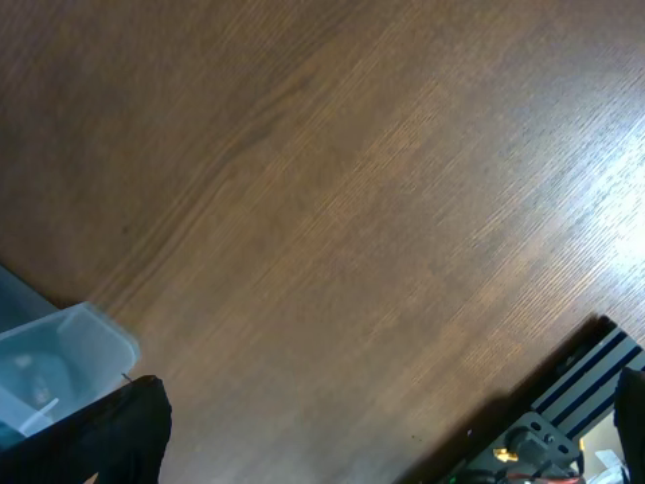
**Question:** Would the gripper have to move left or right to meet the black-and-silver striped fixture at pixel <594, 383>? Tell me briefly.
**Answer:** Should be right.

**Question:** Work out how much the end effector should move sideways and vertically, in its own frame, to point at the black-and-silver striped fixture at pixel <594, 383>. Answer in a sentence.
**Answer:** Move the gripper 189 mm to the right and 199 mm down.

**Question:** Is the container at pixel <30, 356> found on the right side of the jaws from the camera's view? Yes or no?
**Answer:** No

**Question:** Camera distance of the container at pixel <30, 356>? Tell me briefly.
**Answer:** About 304 mm from the camera.

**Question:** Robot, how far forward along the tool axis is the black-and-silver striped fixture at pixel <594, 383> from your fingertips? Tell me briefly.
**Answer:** About 221 mm.

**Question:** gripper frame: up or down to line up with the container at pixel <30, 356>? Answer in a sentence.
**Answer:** In the gripper's own frame, pointing straight at the container at pixel <30, 356> requires the gripper to move down.

